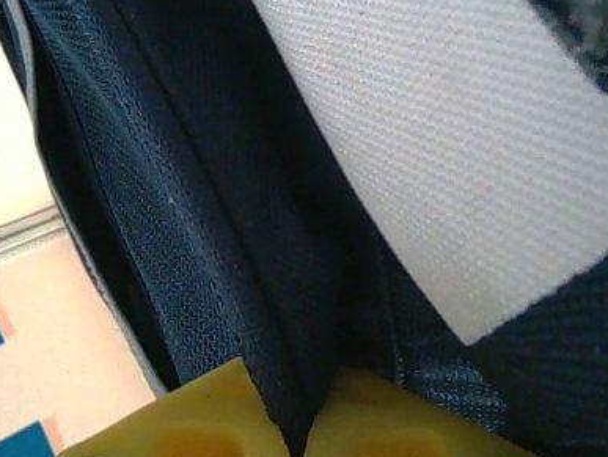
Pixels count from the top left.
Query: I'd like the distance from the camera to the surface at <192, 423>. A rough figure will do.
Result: ~7 cm
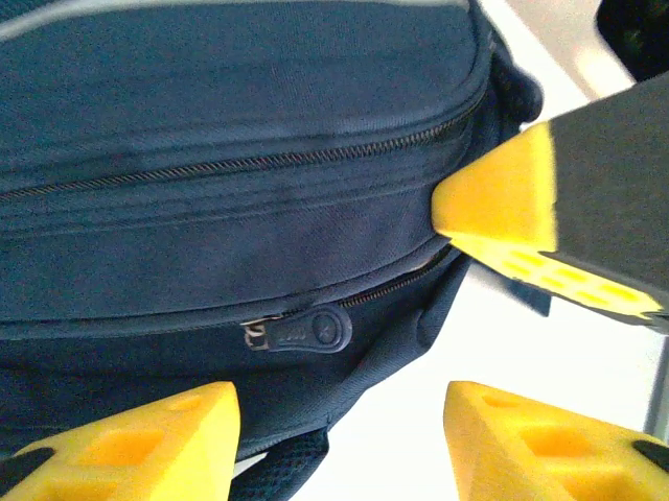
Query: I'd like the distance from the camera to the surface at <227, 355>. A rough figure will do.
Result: ~14 cm
